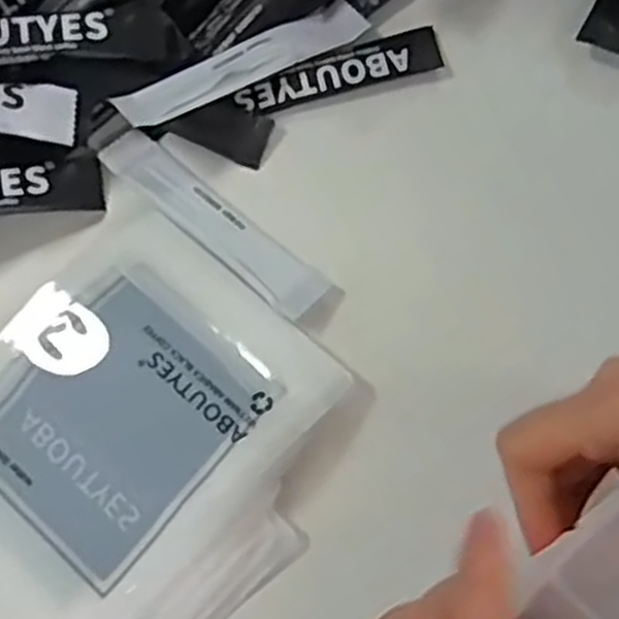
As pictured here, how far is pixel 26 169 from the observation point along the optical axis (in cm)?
36.4

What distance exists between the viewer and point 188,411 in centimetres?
32.9

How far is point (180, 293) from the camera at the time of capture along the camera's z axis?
0.348m

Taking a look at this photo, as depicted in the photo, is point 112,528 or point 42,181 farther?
point 42,181

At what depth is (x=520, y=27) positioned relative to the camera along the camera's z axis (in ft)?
1.181

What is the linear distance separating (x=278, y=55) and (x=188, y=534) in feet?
0.682

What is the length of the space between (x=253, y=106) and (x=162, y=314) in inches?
4.17

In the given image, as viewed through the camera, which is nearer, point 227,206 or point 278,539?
point 278,539

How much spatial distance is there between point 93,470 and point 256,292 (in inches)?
3.77

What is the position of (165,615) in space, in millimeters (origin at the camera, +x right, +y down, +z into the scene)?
(-55, 119, 328)

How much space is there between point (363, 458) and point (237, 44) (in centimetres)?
19.4

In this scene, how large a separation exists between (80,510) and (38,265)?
11.5 cm

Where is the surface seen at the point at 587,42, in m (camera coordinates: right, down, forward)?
(0.127, -0.122, 0.347)

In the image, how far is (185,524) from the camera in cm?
32.4

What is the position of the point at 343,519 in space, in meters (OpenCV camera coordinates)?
(0.015, 0.086, 0.336)

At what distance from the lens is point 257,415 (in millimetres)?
326

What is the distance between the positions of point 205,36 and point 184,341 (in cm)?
14.3

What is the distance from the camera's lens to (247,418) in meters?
0.325

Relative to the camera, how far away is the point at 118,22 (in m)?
0.358

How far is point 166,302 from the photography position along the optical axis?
346mm

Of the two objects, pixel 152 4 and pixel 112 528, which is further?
pixel 152 4
